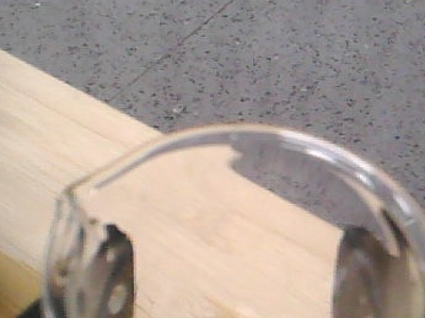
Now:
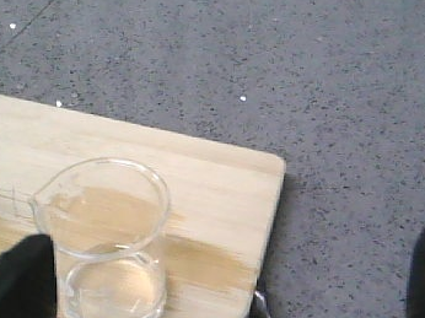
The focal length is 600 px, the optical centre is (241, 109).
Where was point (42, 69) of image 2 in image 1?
[208, 89]
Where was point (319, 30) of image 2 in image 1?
out of view
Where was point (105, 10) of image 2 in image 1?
[300, 16]
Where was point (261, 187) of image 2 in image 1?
out of view
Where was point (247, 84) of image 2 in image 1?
out of view
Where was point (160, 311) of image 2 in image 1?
out of view
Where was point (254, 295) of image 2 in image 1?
out of view
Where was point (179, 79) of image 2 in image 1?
[384, 138]
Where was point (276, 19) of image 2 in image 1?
out of view
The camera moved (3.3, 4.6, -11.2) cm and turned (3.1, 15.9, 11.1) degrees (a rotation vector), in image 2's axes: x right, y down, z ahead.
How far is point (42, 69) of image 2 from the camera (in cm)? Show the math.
Match in image 1: (208, 89)
Lens distortion: small
With the camera's turn undone = (208, 89) rotated by (-3.1, -15.9, -11.1) degrees = (35, 145)
Disparity in y = 145 - 69 = 76 px
Pixels from centre = 145 - 109 = 36 px
Depth = (focal length * move down - pixels from centre * move ahead) / disparity = (600 * 4.6 - 36 * (-11.2)) / 76 = (2760 - (-403.2)) / 76 = 3163.2 / 76 = 41.6 cm
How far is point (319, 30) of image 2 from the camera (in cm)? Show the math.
Match in image 1: out of view, so can't triangulate
Estimated depth ~ 48.0 cm
